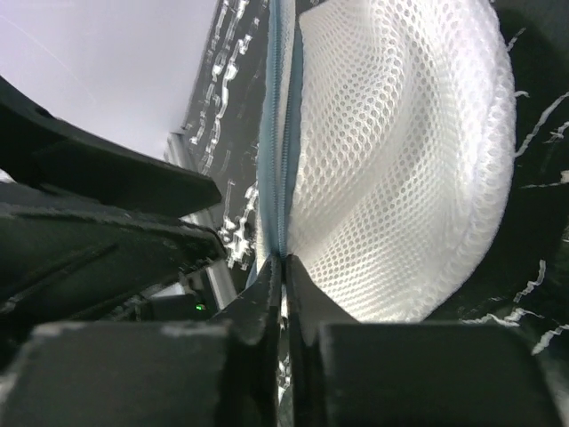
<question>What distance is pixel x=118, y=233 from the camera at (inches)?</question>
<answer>4.3 inches</answer>
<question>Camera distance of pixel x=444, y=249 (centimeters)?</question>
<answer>15.1 centimeters</answer>
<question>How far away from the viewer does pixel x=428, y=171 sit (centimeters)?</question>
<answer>15.5 centimeters</answer>
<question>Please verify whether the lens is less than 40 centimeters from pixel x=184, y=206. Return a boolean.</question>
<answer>true</answer>
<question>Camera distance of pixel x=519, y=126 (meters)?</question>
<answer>0.137 meters</answer>
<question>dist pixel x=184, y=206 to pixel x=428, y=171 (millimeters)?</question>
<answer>115 millimeters</answer>
